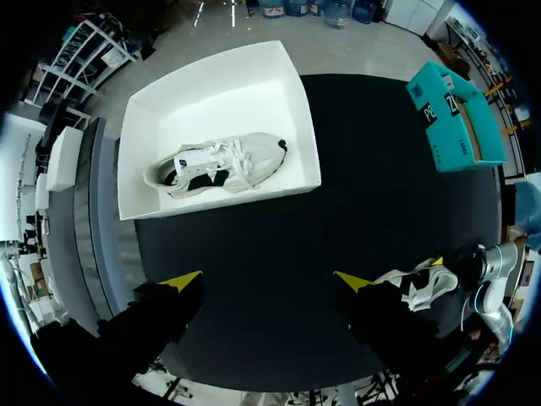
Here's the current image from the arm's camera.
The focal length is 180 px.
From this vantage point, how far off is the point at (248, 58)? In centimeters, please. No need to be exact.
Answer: Looks like 28 cm.
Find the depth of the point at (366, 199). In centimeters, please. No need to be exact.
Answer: Depth: 35 cm.
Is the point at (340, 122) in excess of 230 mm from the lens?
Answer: yes
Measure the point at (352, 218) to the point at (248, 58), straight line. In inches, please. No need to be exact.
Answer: Around 16 in, point to point.
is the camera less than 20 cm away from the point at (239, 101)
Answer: no
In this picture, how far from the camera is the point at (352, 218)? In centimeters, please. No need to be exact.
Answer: The camera is 36 cm from the point at (352, 218).
